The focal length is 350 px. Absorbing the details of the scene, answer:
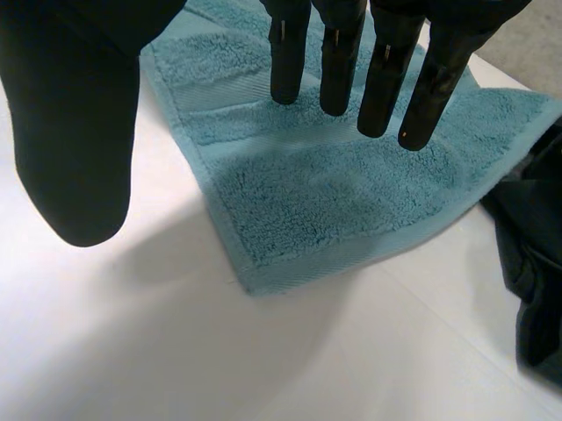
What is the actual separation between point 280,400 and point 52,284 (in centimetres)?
9.5

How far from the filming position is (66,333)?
120 millimetres

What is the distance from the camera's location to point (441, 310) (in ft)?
0.593

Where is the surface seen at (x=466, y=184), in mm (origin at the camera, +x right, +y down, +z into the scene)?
(134, -16, 244)

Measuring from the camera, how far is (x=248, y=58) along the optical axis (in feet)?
0.753

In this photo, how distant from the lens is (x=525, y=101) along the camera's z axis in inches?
11.64

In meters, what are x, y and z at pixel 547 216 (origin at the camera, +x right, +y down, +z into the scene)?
(0.167, 0.005, 0.212)

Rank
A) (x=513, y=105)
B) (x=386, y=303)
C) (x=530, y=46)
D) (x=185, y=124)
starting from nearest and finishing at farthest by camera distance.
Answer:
(x=386, y=303) < (x=185, y=124) < (x=513, y=105) < (x=530, y=46)

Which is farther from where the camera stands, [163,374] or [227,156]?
[227,156]

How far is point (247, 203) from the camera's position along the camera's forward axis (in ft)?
0.593

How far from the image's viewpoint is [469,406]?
0.151m

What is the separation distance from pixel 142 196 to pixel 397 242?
140 millimetres

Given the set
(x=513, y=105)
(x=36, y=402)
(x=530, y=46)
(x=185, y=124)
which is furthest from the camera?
(x=530, y=46)

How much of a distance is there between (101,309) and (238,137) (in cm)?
12.2

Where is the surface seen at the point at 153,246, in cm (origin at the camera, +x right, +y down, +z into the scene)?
(-5.4, 1.7, 15.0)

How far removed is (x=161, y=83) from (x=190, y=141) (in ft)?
0.156

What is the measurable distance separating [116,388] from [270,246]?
0.085m

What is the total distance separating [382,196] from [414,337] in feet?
0.281

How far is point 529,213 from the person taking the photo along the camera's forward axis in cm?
22.0

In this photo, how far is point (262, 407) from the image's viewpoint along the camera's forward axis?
12.4 cm

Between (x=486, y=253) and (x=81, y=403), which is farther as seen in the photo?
(x=486, y=253)

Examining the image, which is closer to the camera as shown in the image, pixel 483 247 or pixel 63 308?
pixel 63 308

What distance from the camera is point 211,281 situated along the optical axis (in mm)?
149
